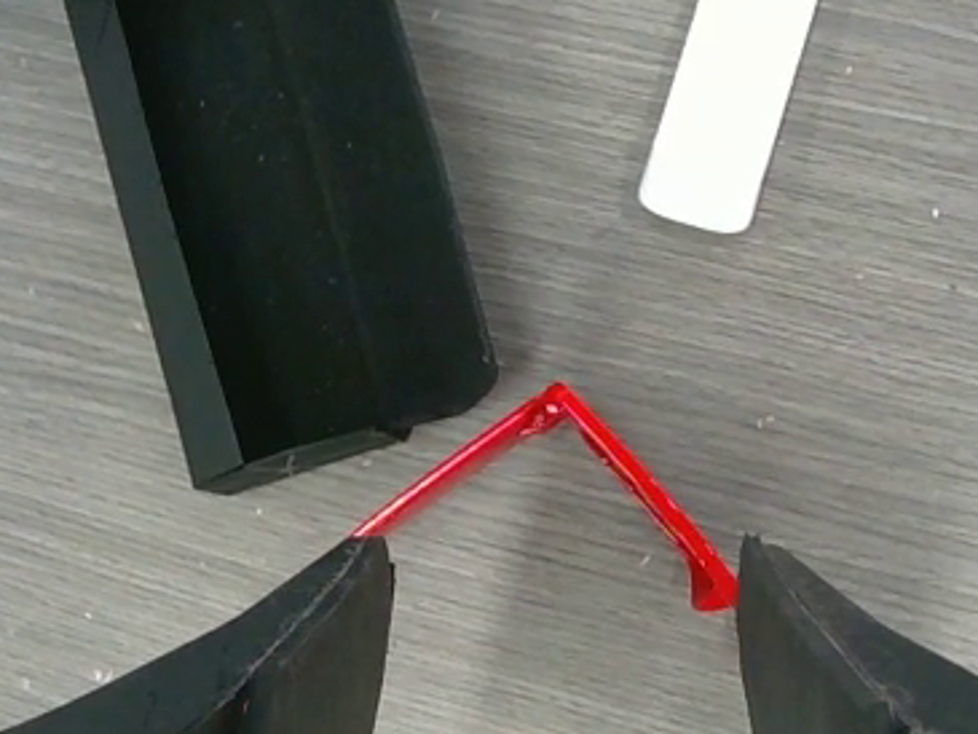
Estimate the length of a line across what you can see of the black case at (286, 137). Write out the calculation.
Physical size ≈ 8.5 cm
Endpoints: (113, 185), (423, 100)
Size in pixels = √((423 − 113)² + (185 − 100)²) = 321 px
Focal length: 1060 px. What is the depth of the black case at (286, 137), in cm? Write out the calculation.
Depth = focal length × physical size ÷ size in pixels = 1060 × 8.5 ÷ 321 = 28.1 cm
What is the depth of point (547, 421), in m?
0.271
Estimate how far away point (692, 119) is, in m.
0.265
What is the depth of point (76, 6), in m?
0.276
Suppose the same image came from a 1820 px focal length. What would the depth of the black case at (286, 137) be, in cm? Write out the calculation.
Depth = focal length × physical size ÷ size in pixels = 1820 × 8.5 ÷ 321 = 48.2 cm
